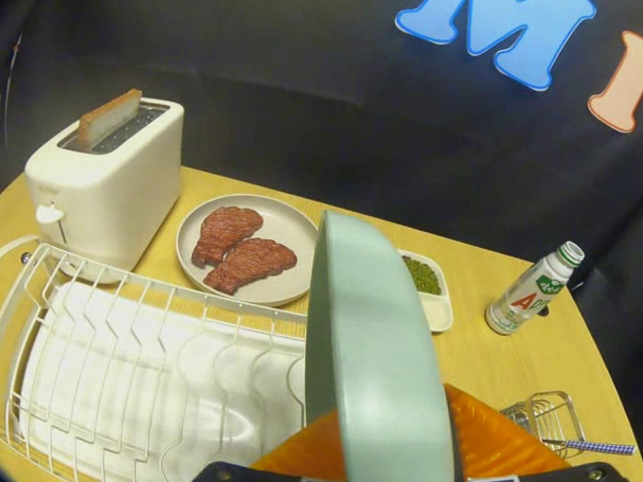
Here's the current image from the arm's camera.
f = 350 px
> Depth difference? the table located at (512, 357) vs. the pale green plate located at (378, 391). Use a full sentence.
The depth of the table located at (512, 357) minus the depth of the pale green plate located at (378, 391) comes out to 0.355 metres.
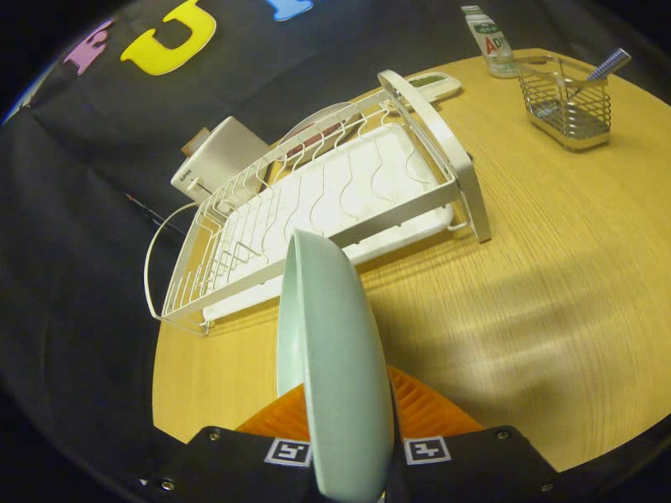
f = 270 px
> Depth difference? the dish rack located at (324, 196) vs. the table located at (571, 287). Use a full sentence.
The depth of the dish rack located at (324, 196) minus the depth of the table located at (571, 287) comes out to 0.235 metres.
